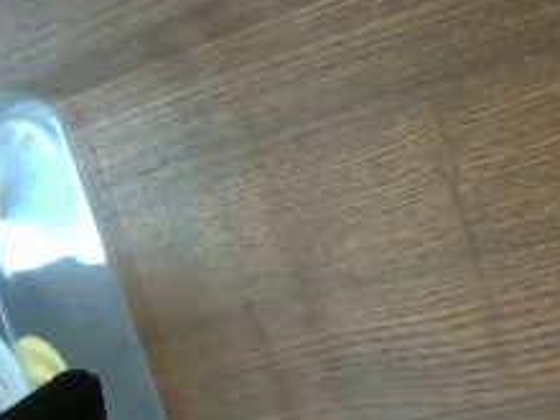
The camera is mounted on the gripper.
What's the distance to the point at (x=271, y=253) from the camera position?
302 millimetres.
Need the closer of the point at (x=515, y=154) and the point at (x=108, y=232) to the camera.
The point at (x=515, y=154).
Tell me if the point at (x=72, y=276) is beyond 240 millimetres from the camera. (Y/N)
Y.
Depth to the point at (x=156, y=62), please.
309 millimetres.
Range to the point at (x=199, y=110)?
305 millimetres.
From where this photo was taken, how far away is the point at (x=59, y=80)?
327 millimetres.
